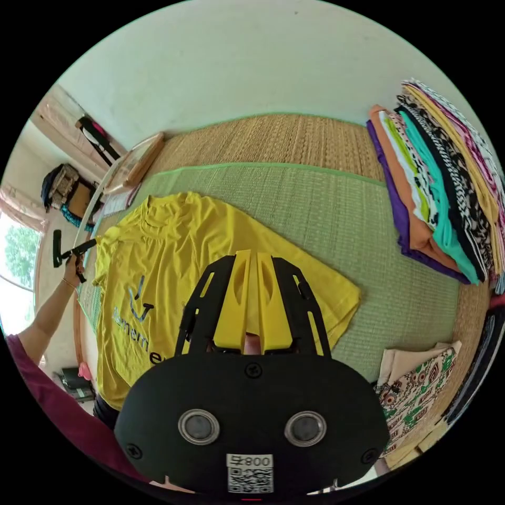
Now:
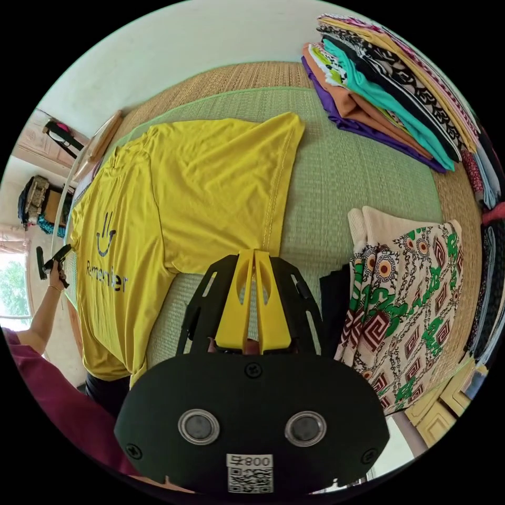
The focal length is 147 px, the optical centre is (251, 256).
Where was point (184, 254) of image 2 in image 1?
hidden
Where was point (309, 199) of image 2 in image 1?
[361, 338]
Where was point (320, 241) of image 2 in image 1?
[358, 370]
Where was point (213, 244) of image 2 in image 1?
hidden
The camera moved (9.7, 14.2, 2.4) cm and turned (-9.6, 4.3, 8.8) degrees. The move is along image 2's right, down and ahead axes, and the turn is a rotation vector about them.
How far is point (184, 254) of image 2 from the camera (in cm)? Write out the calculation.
Same point in image 1: hidden, so can't triangulate
Depth by eye ≈ 20.0 cm
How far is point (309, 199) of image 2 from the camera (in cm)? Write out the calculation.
Same point in image 1: (361, 338)
Lens distortion: too large to triangulate
Depth by eye ≈ 17.4 cm
